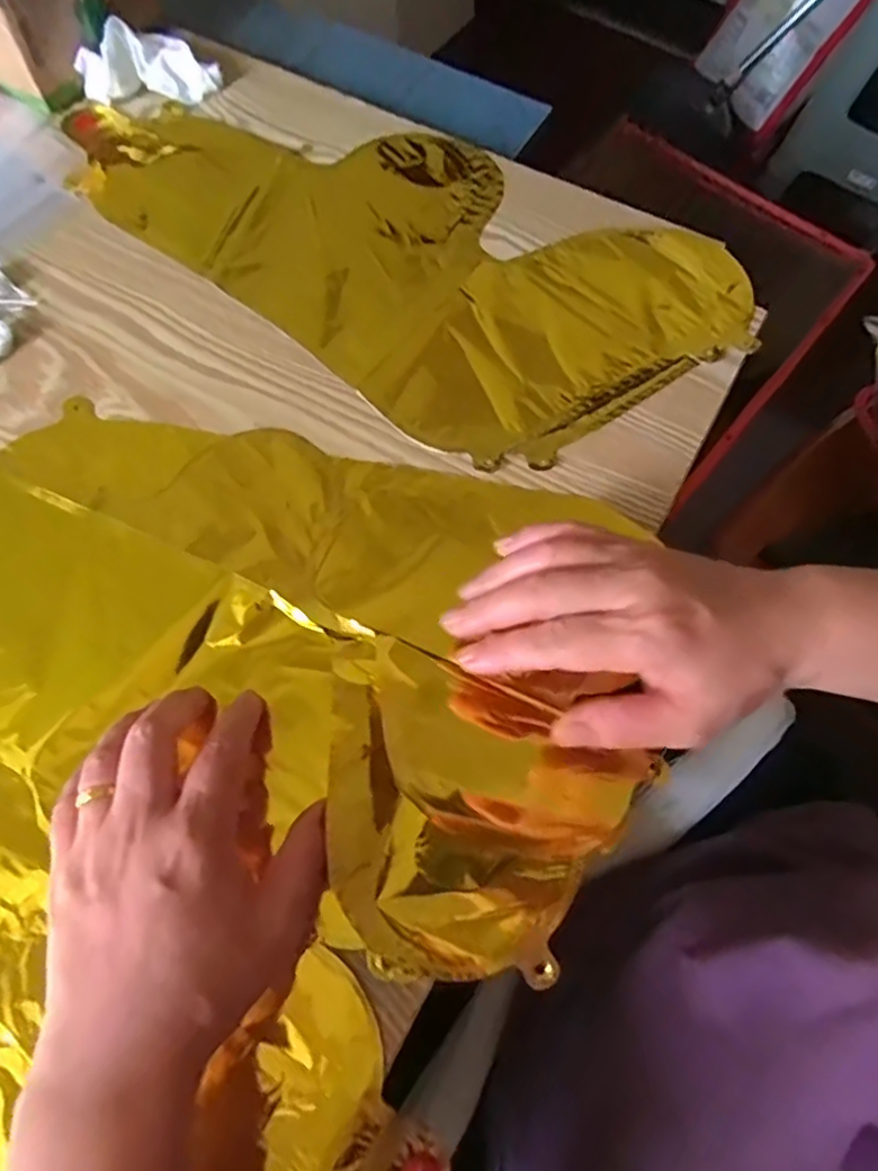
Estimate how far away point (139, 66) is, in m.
0.467
